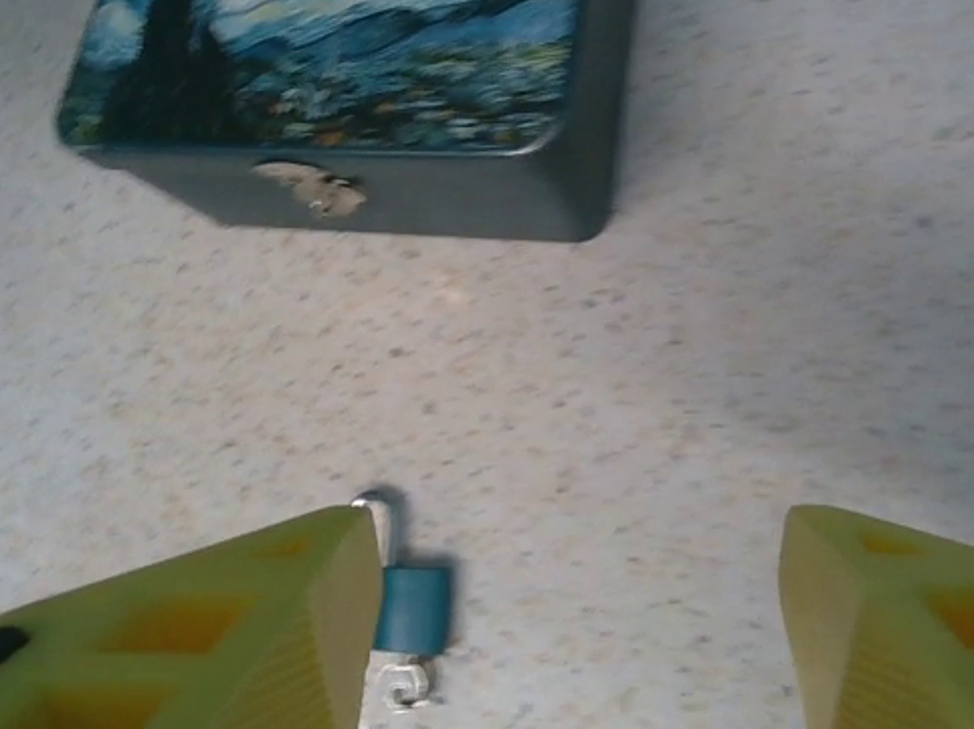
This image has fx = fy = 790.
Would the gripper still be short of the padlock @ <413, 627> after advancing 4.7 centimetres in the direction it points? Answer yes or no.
Yes.
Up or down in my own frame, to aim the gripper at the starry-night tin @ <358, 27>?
For pointing at the starry-night tin @ <358, 27>, the required vertical shift in the gripper's own frame is up.
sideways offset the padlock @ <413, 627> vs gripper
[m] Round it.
Lining my fingers up with the padlock @ <413, 627> takes a sideways move of 0.05 metres left.
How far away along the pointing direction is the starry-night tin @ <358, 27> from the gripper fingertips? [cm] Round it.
Only counting the approach direction, the starry-night tin @ <358, 27> is forward of the fingertip plane by 17 centimetres.
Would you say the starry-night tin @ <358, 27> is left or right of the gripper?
Aligning the TCP with the starry-night tin @ <358, 27> requires a shift to the left.
